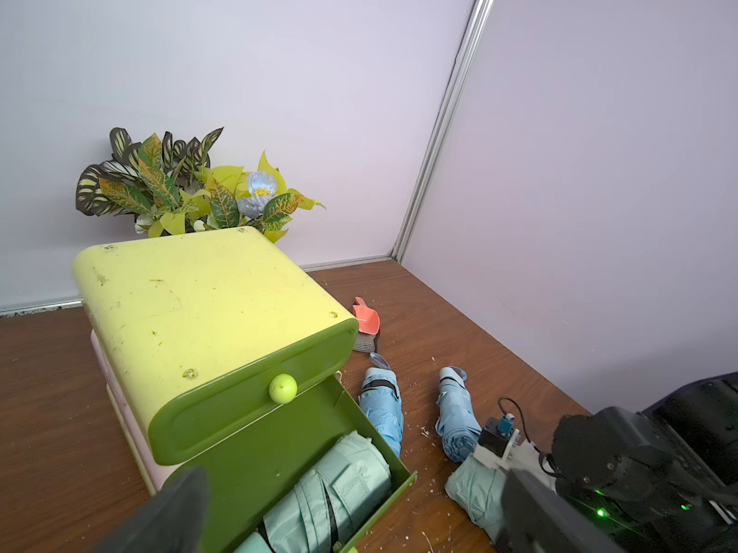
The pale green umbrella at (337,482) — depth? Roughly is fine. 28 cm
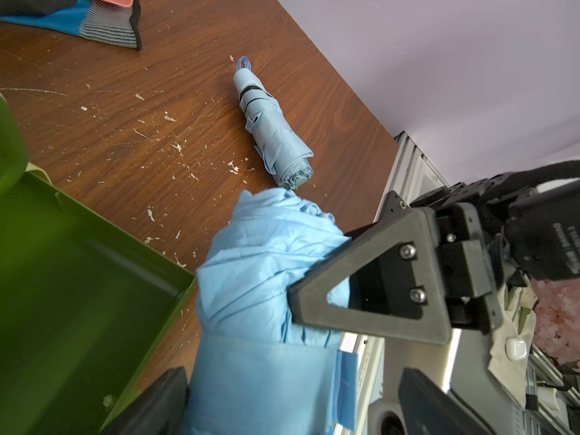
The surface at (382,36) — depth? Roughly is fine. 50 cm
